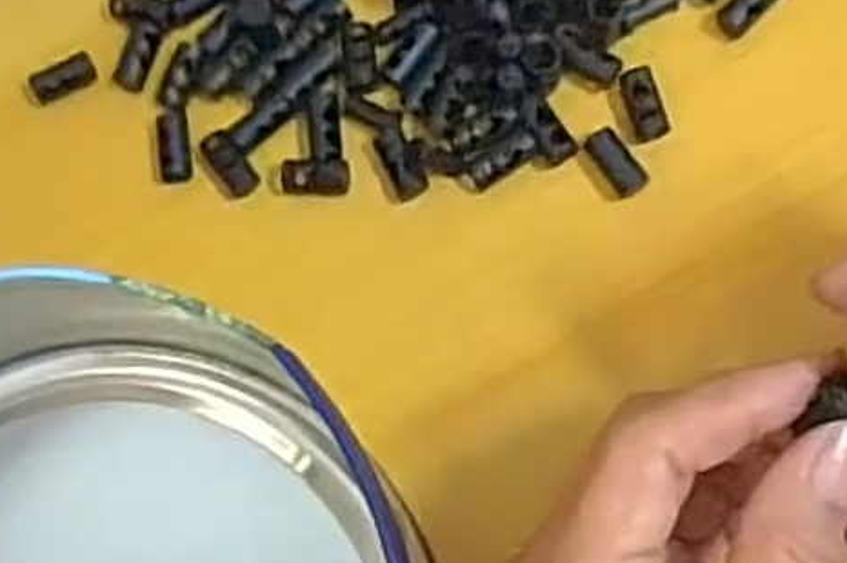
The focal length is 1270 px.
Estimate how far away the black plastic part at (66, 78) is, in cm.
36.7
